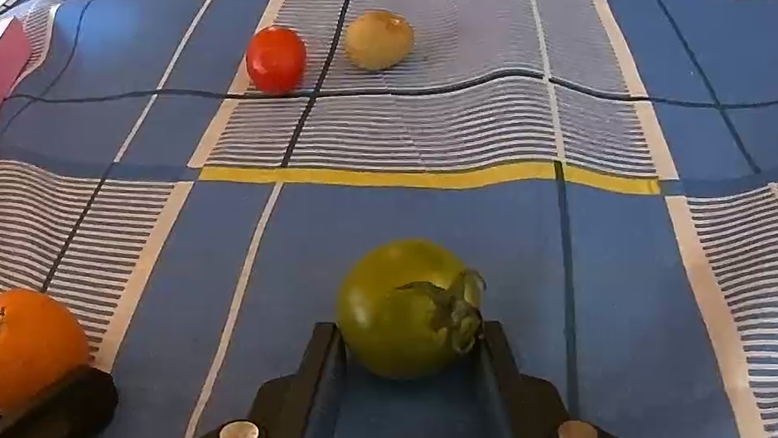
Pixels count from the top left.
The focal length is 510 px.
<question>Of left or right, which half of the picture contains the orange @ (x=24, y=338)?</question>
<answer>Left</answer>
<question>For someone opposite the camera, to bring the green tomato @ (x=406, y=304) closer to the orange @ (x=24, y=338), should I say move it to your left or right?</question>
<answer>Right</answer>
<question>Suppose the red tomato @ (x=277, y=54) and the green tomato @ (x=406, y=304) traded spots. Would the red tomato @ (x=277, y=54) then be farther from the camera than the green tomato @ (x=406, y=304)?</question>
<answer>No</answer>
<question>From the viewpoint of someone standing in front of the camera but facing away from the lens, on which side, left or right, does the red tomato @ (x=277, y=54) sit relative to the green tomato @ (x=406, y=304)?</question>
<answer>Left</answer>
